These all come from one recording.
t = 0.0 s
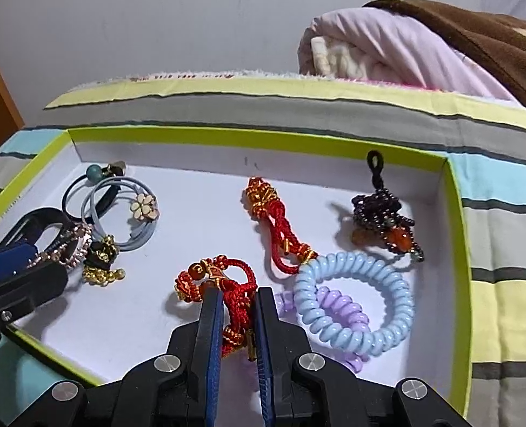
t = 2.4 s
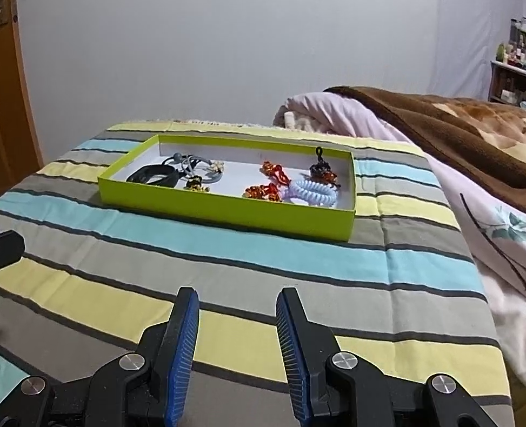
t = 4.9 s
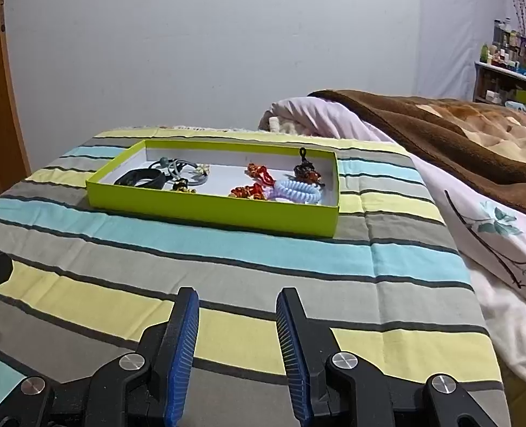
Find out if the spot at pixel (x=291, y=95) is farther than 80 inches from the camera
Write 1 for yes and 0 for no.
0
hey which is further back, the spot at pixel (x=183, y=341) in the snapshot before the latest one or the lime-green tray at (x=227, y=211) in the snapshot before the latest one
the lime-green tray at (x=227, y=211) in the snapshot before the latest one
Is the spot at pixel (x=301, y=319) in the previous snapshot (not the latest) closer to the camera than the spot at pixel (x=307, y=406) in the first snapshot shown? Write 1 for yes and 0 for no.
0
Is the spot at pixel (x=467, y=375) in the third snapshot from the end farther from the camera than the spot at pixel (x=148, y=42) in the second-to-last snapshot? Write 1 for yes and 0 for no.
0
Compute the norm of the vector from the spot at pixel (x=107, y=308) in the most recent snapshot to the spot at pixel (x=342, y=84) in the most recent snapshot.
around 64.6 inches
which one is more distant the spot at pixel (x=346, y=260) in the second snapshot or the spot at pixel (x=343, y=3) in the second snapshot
the spot at pixel (x=343, y=3) in the second snapshot
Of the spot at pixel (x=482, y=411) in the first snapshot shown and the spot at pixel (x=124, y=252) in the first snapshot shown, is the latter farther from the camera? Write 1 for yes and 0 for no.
1
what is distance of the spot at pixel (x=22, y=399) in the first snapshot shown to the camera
around 4.6 inches
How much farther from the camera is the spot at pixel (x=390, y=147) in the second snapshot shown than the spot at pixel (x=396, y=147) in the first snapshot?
13.7 inches
